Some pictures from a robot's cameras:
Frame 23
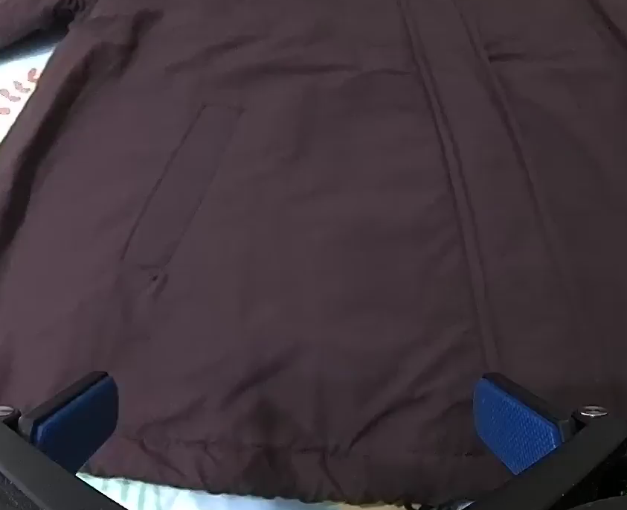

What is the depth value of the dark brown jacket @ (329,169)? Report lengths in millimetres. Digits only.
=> 313
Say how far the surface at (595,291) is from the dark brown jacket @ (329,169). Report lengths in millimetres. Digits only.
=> 163
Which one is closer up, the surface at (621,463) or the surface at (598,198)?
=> surface at (621,463)
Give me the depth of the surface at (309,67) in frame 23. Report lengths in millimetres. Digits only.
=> 370
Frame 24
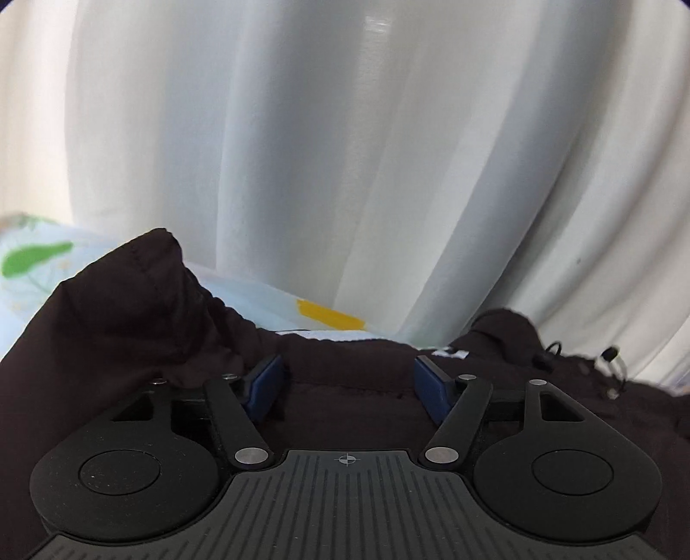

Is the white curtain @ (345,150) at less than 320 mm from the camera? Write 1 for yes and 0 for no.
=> 1
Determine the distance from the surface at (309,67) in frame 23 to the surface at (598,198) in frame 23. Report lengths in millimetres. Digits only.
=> 212
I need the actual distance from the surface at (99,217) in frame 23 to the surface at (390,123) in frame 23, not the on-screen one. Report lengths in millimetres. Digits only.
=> 184
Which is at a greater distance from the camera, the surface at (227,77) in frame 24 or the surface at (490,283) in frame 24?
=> surface at (490,283) in frame 24
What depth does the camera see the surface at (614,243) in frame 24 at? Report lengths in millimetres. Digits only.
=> 254
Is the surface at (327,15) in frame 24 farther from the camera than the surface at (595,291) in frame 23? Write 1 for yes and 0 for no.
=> 0
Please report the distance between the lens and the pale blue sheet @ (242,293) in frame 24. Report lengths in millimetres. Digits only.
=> 241
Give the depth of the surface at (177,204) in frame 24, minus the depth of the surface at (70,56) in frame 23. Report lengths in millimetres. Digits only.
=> -82
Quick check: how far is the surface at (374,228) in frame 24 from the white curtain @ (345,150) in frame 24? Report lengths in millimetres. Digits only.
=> 72
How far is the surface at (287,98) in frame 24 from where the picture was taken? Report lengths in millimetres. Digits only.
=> 208
